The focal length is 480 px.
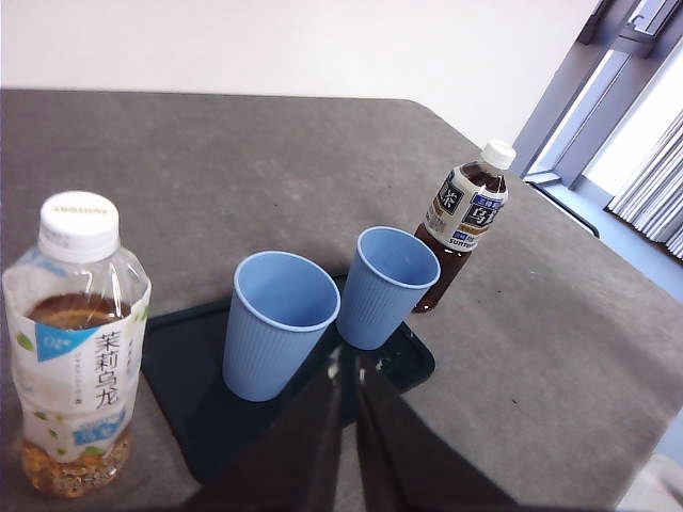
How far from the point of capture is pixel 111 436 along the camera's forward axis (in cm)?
29.1

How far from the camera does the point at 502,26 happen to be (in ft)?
4.08

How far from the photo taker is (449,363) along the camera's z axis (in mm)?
538

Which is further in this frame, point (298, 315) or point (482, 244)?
point (482, 244)

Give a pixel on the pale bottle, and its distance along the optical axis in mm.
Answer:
[76, 340], 220 mm

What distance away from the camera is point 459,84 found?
1.30m

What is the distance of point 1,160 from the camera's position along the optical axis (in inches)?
20.70

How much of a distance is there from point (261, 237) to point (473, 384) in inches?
11.74

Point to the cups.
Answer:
(281, 319)

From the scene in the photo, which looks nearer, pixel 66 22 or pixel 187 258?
pixel 187 258

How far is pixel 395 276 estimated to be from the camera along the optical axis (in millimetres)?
502

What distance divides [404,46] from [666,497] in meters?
0.94

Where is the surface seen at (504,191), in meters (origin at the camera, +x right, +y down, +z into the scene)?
(0.155, -0.066, 0.486)

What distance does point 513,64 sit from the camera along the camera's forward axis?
1411mm

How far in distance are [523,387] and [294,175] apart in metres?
0.43

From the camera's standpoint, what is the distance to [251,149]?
29.05 inches

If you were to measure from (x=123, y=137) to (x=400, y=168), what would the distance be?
1.508ft

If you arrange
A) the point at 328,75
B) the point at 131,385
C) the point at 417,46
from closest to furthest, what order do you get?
the point at 131,385 < the point at 328,75 < the point at 417,46

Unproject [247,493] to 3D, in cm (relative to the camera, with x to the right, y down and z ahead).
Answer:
(-1.5, 3.4, 6.9)
